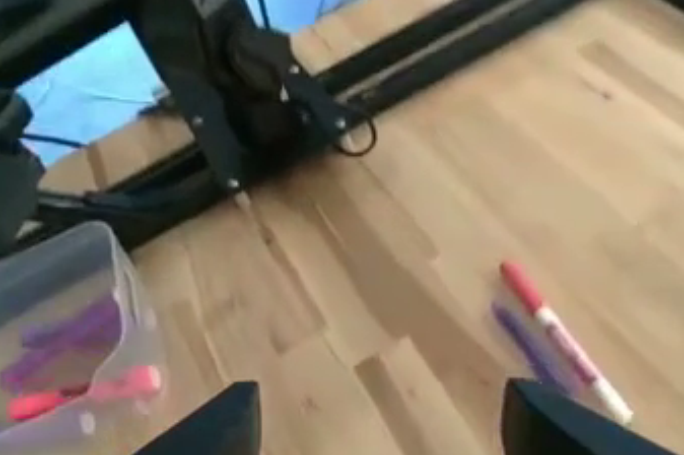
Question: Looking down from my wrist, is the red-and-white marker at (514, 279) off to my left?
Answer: no

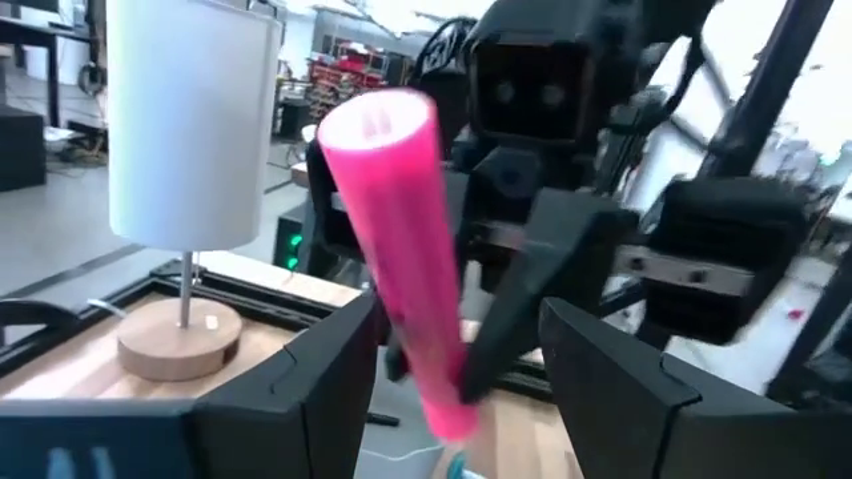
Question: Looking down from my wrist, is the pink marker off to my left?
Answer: yes

